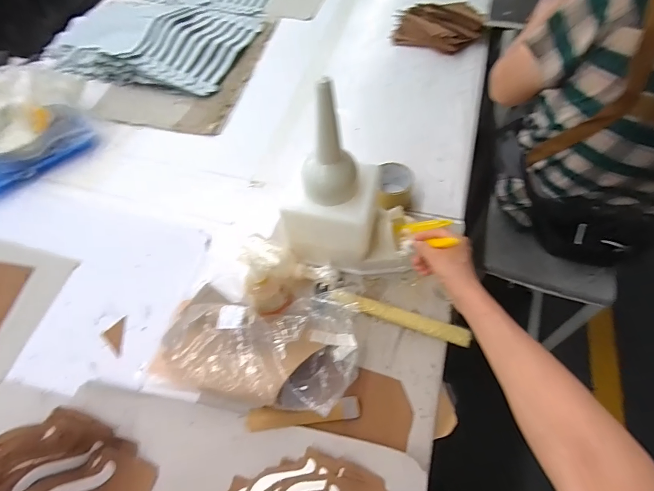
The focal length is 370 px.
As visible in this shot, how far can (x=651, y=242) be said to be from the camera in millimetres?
820

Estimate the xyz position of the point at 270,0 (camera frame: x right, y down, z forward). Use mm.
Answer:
(-194, -831, 1262)

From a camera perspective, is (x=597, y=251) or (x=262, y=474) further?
(x=597, y=251)

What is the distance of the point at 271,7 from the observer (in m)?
1.243

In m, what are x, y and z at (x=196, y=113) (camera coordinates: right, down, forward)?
(-0.337, -0.342, 0.961)

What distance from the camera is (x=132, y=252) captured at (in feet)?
2.414

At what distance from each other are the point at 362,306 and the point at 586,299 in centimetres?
56.7

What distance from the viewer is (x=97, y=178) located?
84.2 cm

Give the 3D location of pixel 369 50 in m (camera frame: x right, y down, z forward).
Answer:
(0.127, -0.579, 1.102)

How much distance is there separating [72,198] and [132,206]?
0.141m

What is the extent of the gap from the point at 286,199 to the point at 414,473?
54.0 centimetres

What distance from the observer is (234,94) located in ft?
3.312

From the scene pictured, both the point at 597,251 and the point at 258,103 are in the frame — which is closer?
the point at 597,251

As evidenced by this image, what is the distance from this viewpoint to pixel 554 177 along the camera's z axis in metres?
0.726

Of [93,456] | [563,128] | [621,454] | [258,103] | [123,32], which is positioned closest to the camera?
[621,454]

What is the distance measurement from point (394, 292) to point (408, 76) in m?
0.645

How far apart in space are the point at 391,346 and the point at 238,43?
99.3 cm

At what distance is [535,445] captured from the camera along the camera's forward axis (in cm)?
35.0

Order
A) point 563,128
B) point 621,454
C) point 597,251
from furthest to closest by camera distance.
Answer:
point 597,251
point 563,128
point 621,454

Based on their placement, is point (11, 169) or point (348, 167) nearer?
point (348, 167)

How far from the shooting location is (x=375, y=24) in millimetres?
1189

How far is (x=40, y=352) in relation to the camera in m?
0.657

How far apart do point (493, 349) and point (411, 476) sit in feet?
0.755
